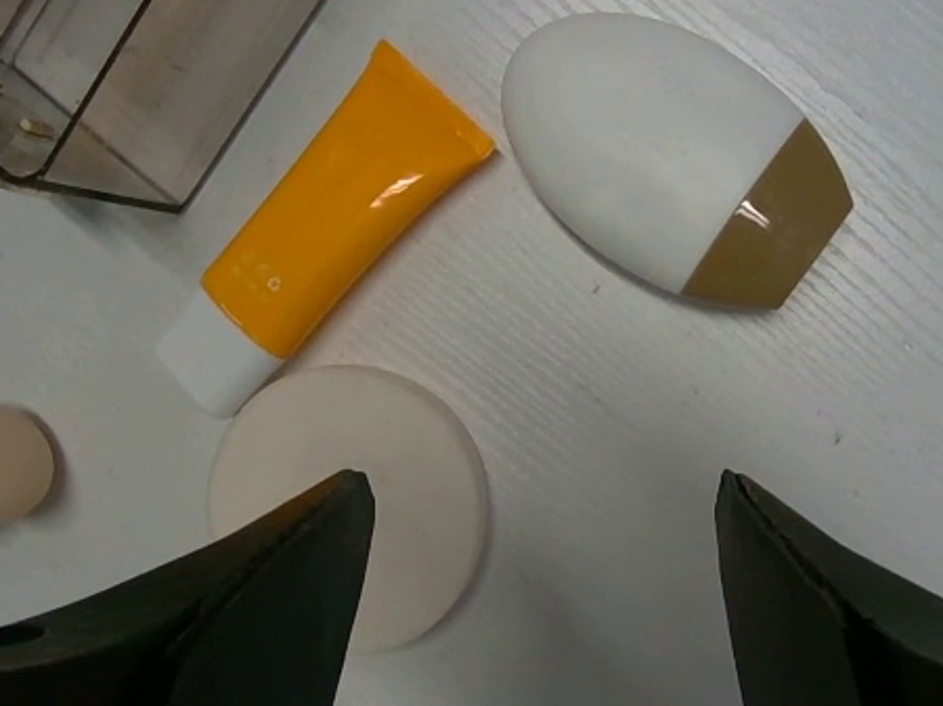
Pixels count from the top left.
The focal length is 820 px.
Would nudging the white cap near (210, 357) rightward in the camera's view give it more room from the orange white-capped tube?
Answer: No.
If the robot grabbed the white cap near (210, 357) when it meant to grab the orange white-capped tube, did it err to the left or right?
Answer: Left.
